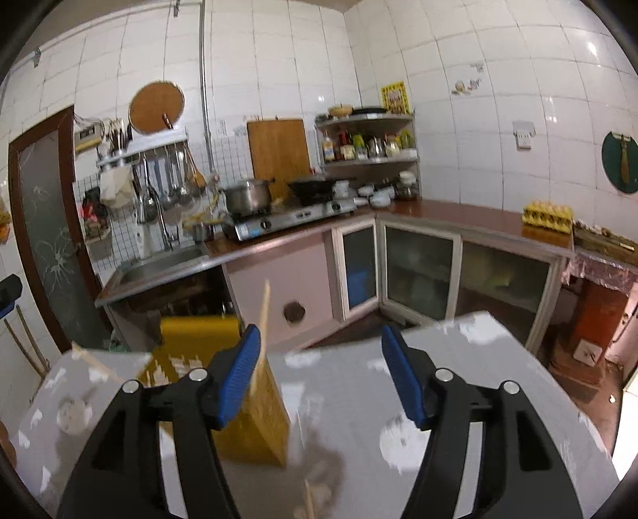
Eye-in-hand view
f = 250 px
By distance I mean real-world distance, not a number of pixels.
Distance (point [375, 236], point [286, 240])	590 mm.
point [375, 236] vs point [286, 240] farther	Point [375, 236].
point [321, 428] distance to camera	260 mm.
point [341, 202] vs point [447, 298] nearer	Point [447, 298].
